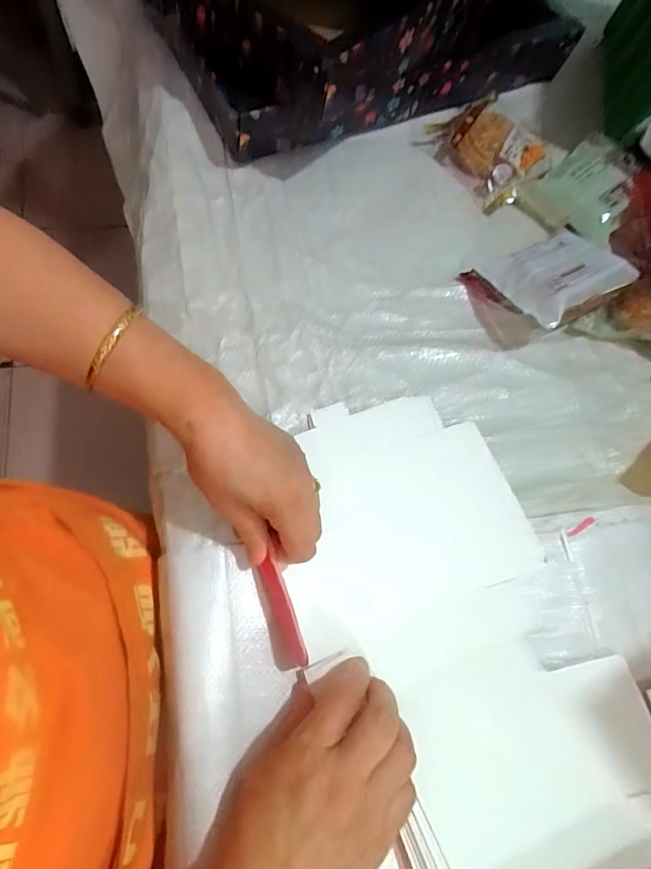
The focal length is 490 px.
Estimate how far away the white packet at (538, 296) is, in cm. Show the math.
Endpoints: (483, 328), (625, 259)
Actual span: about 14.9 cm
Apparent span = sqrt((625 - 483)^2 + (328 - 259)^2) = 158 px
Distance from the camera = focal length * actual span / apparent span = 490 * 14.9 / 158 = 46.2 cm
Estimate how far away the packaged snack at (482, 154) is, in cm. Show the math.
Endpoints: (427, 124), (512, 202)
Actual span: about 12.7 cm
Apparent span = sqrt((512 - 427)^2 + (202 - 124)^2) = 115 px
Distance from the camera = focal length * actual span / apparent span = 490 * 12.7 / 115 = 54.1 cm
